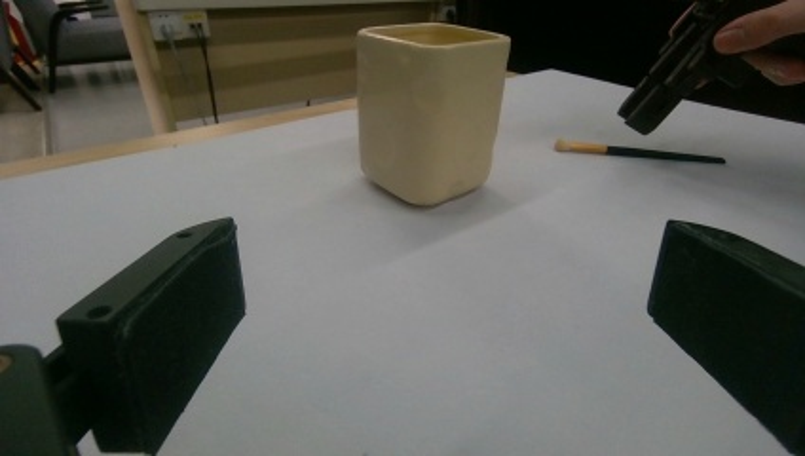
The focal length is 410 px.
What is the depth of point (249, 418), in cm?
16.3
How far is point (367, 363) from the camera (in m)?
0.188
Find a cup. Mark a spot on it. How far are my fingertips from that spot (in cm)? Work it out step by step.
Where the fingertips would meet: at (439, 235), depth ≈ 11.2 cm
Cup: at (431, 114), depth ≈ 25.5 cm
Forward = object depth − fingertip depth = 25.5 − 11.2 = 14.3 cm
Right of the fingertips ≈ 0.8 cm
Down from the fingertips ≈ -7.2 cm
Straight-line distance = √(forward² + right² + down²) = √(14.3² + 0.8² + (-7.2)²) = 16.0 cm
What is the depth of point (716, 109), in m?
0.524
